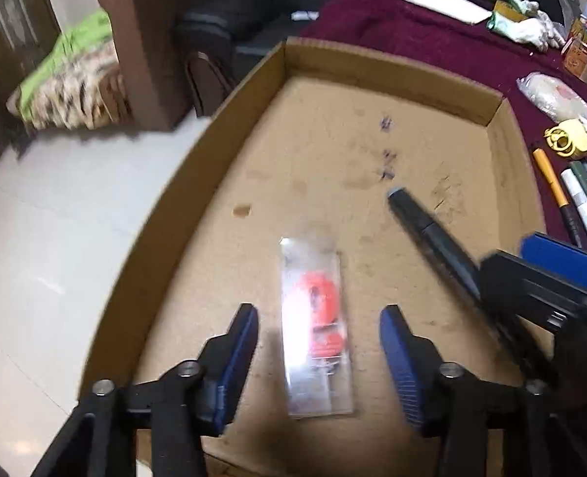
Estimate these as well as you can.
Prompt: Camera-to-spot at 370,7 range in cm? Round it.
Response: Approx. 37 centimetres

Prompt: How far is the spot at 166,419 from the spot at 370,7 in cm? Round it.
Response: Approx. 55 centimetres

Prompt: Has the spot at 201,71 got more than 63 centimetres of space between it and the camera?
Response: Yes

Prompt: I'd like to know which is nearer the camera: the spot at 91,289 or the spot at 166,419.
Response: The spot at 166,419

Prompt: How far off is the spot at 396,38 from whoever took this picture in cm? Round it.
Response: Approx. 31 centimetres

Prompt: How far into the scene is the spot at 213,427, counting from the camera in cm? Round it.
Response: Approx. 7 centimetres

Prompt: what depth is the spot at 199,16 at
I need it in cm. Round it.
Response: Approx. 94 centimetres

